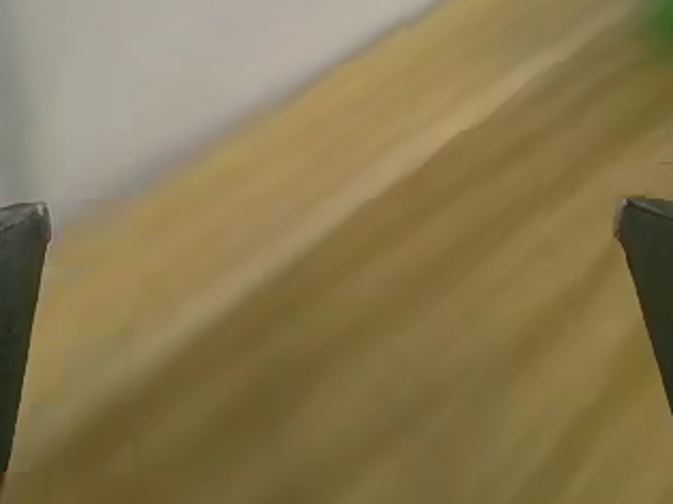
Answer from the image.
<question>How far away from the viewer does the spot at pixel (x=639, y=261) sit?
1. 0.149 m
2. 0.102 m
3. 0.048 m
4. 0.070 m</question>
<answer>2</answer>
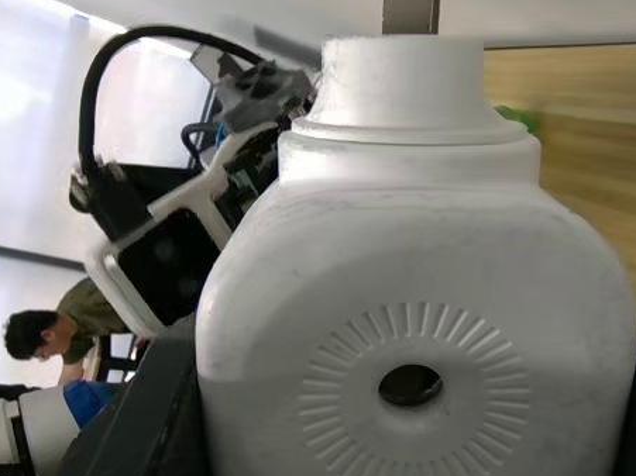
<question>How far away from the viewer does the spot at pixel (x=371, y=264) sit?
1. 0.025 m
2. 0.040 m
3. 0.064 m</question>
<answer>3</answer>
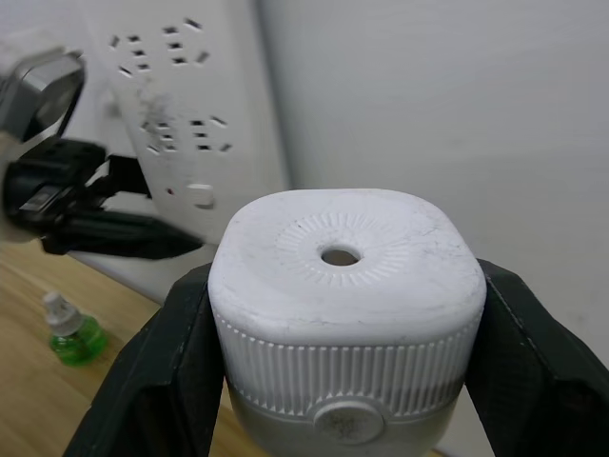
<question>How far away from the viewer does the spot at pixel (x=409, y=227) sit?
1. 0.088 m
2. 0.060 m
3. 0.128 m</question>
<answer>1</answer>
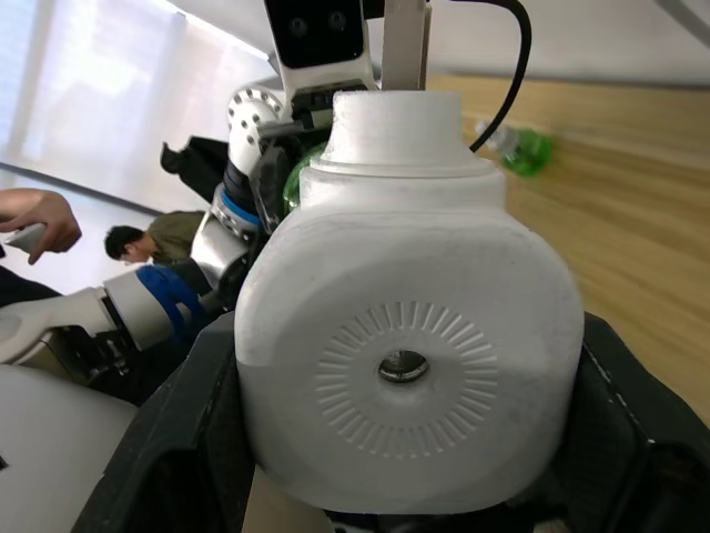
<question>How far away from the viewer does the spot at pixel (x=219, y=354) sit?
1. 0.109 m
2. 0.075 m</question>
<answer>2</answer>
